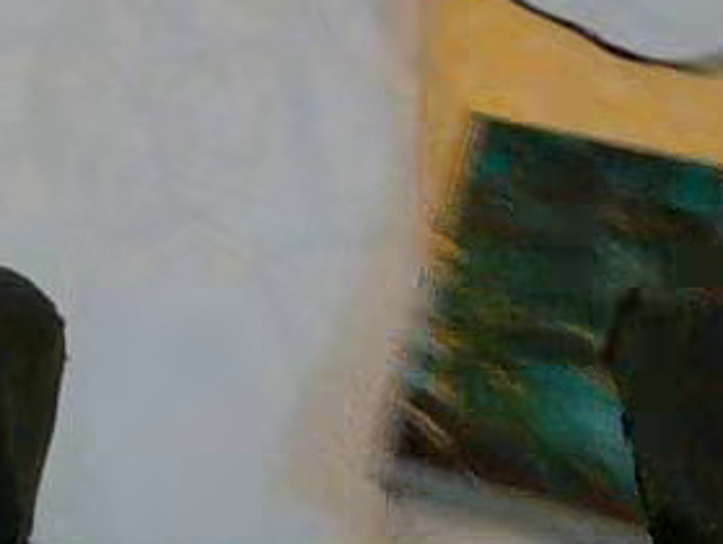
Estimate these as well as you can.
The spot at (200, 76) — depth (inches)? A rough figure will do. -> 15 inches
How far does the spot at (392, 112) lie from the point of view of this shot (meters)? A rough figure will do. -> 0.37 meters
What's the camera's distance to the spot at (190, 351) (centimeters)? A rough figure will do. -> 29 centimeters
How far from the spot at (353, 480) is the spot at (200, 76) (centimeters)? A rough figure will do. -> 17 centimeters
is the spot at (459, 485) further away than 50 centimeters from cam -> no
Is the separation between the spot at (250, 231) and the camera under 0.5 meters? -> yes
